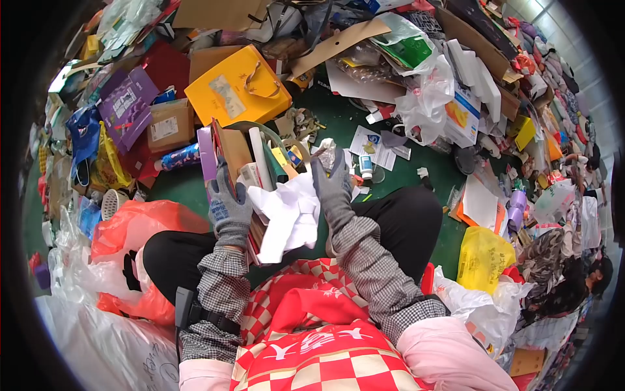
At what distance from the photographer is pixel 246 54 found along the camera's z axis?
62.6cm

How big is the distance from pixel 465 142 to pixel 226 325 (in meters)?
1.16

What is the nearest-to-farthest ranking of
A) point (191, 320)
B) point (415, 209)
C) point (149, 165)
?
point (191, 320)
point (415, 209)
point (149, 165)

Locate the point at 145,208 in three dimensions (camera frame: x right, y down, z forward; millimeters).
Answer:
(-473, 28, 371)

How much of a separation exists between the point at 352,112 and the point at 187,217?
0.80 m

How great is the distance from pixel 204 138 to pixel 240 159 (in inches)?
4.29

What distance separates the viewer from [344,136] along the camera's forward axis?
0.85 meters

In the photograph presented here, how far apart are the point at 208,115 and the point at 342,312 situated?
769 mm

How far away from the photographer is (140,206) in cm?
37.4

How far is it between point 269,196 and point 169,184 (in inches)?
27.17

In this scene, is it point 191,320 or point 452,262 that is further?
point 452,262

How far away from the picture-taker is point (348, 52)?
679 millimetres

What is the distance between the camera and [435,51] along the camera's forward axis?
1.873 feet

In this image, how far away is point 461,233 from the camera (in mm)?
870

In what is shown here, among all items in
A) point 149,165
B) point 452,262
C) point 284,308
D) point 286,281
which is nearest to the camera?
point 284,308

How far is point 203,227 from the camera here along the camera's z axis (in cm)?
44.2

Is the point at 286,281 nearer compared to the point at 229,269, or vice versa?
the point at 229,269

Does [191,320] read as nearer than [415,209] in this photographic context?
Yes

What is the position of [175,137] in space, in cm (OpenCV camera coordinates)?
(-62.7, -25.4, 64.1)

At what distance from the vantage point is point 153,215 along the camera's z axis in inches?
14.85

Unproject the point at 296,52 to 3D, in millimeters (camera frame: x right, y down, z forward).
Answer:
(-137, -702, 774)

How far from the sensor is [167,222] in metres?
0.40

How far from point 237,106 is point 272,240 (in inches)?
23.44
